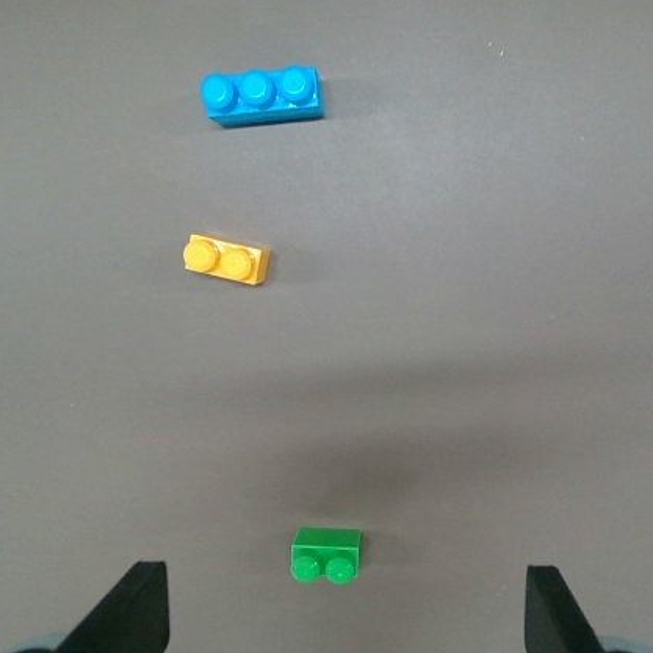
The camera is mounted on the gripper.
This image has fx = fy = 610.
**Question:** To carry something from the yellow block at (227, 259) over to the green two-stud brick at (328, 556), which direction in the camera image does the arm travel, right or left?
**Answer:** right

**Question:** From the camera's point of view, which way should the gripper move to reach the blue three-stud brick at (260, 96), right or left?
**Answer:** left

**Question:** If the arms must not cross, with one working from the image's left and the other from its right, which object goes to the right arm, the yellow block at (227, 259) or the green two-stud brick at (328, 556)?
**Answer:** the green two-stud brick

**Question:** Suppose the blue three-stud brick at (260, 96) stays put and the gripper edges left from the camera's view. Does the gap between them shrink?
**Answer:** yes

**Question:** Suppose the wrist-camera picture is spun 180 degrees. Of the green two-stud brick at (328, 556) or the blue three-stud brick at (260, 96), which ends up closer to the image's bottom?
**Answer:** the blue three-stud brick

